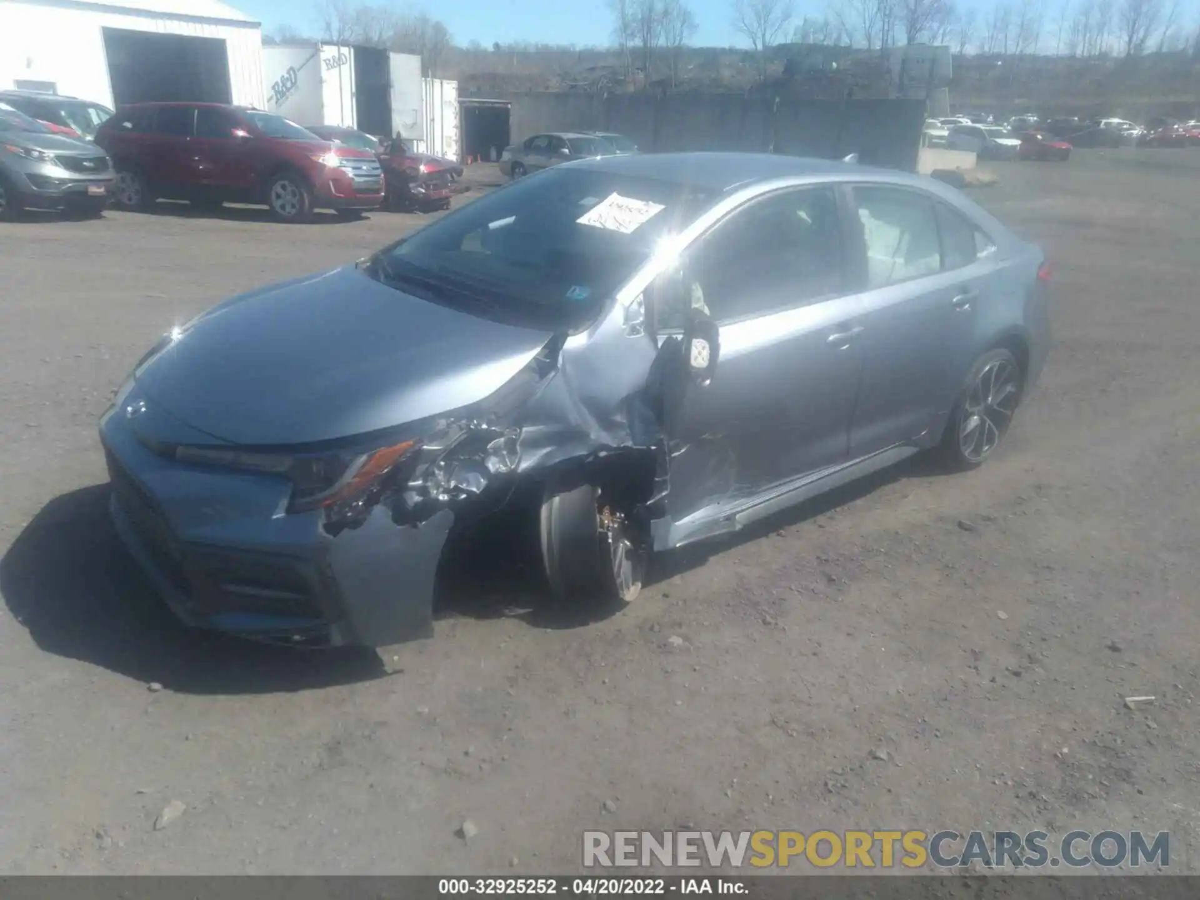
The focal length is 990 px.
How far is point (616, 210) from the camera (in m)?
4.21
